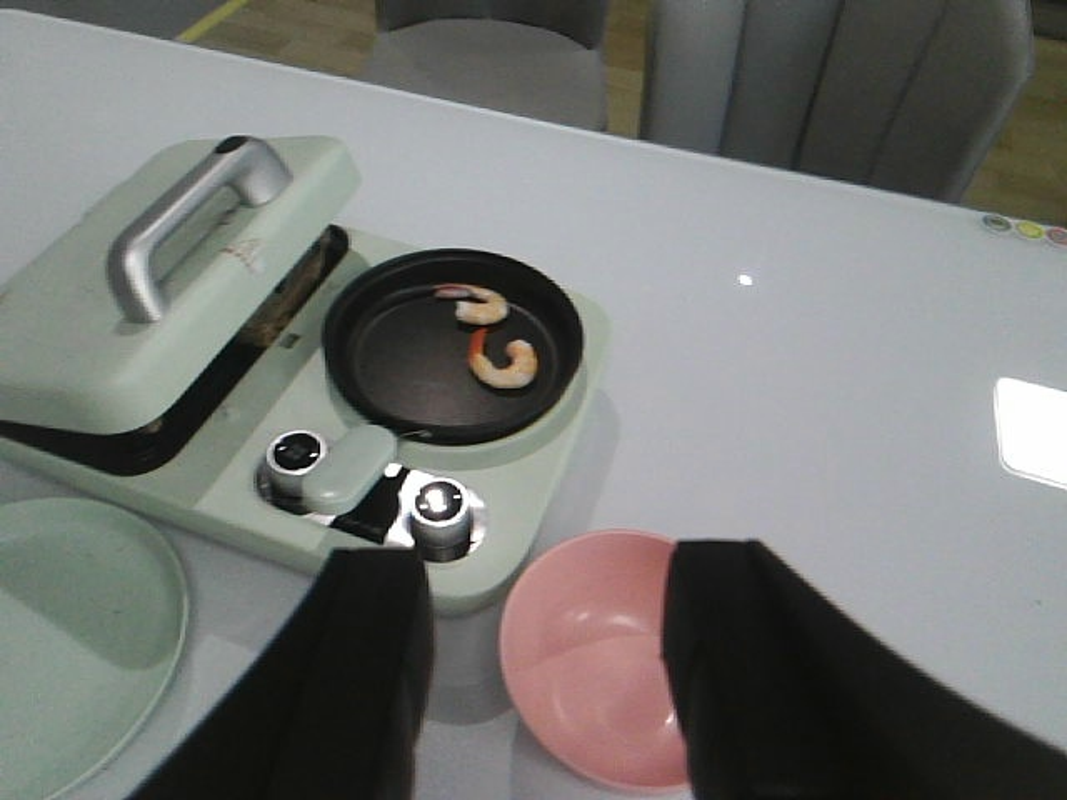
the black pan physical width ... 16.1 cm
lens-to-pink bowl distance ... 44.4 cm
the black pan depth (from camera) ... 54.2 cm
